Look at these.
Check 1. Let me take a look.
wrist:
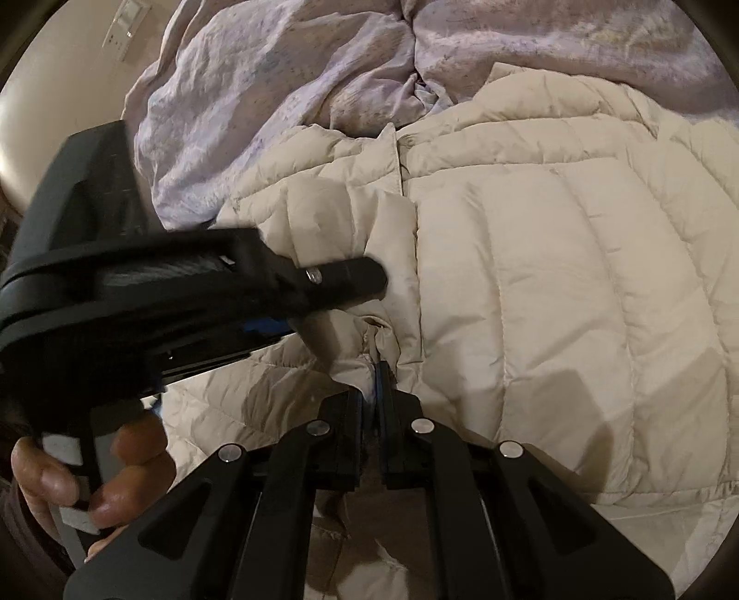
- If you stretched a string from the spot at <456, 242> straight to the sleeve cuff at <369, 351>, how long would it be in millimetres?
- about 65 millimeters
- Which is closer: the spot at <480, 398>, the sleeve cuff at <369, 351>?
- the spot at <480, 398>
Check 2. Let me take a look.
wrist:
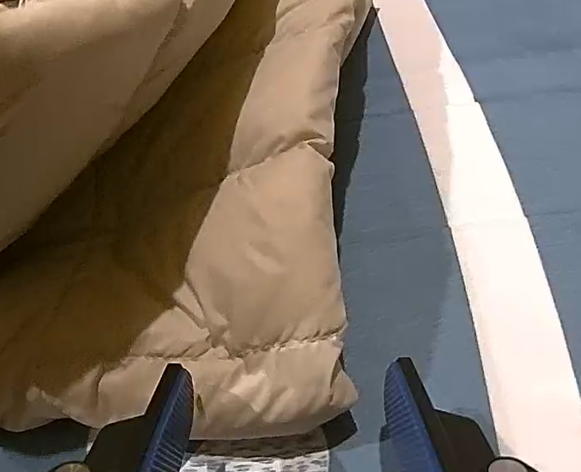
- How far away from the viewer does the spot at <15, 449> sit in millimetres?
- about 169 millimeters
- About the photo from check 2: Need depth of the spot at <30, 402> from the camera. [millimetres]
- about 150 millimeters
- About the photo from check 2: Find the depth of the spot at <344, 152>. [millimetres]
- about 210 millimeters
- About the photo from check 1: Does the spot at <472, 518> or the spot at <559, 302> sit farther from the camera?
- the spot at <559, 302>
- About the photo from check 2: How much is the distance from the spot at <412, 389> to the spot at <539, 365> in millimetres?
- about 66 millimeters
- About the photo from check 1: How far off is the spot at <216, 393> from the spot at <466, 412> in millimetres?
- about 185 millimeters
